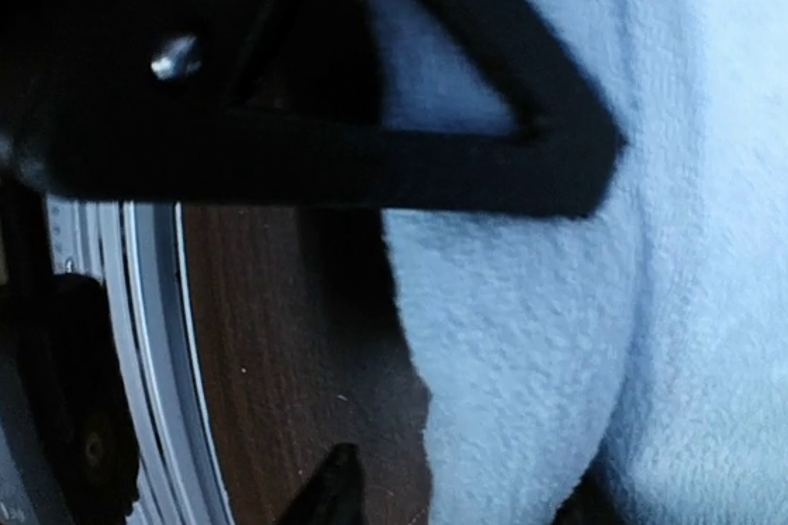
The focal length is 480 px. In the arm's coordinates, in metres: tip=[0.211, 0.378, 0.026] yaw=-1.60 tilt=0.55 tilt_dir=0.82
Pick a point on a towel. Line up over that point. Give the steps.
Towel: pixel (680, 342)
Going straight down, the gripper lands at: (478, 429)
Gap right in the picture: about 0.043 m
Gap up in the picture: about 0.031 m
Picture right, in the arm's axes = (cos(yaw), sin(yaw)) = (cos(-1.60), sin(-1.60)) = (-0.029, -1.000)
Picture up, in the arm's axes = (-sin(yaw), cos(yaw)) = (1.000, -0.029)
Move = gap right * picture right + gap up * picture up = 0.043 * (-0.029, -1.000) + 0.031 * (1.000, -0.029) = (0.030, -0.044) m
Target = tip + move = (0.211, 0.378) + (0.030, -0.044) = (0.241, 0.334) m
Length of the move = sqrt(0.030^2 + (-0.044)^2) = 0.053 m
Lined up before moving (within 0.02 m)? 0.053 >= 0.02, so no
